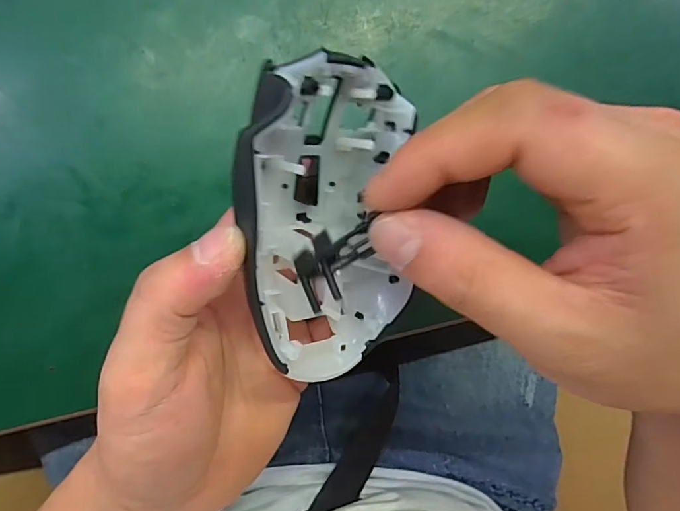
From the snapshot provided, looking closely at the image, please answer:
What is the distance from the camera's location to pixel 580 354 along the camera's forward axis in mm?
150

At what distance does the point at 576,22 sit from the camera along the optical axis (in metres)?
0.300

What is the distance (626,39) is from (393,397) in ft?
0.950

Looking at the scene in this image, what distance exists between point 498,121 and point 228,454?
16.7 cm

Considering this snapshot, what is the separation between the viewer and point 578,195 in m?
0.133

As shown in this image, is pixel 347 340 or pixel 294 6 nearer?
pixel 347 340

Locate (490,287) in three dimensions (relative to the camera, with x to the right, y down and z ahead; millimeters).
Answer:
(45, 10, 151)

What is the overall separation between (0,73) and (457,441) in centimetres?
39.6

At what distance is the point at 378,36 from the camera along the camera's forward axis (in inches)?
11.02

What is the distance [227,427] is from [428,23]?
0.238 meters

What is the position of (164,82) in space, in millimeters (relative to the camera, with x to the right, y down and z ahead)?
(-95, -93, 262)

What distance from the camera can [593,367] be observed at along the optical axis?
151 millimetres

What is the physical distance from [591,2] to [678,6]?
2.17 inches

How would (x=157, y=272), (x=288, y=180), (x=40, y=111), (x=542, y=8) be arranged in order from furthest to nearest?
(x=542, y=8), (x=40, y=111), (x=288, y=180), (x=157, y=272)

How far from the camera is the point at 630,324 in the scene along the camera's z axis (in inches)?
5.69

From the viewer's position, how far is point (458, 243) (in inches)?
6.00

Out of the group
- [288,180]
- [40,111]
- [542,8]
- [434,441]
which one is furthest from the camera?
[434,441]

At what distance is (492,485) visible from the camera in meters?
0.398

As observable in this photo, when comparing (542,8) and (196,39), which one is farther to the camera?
(542,8)

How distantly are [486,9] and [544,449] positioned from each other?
352 mm

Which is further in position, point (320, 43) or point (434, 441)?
point (434, 441)

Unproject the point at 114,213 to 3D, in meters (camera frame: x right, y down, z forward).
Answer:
(-0.122, -0.022, 0.261)

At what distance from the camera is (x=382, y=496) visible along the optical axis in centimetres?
30.7
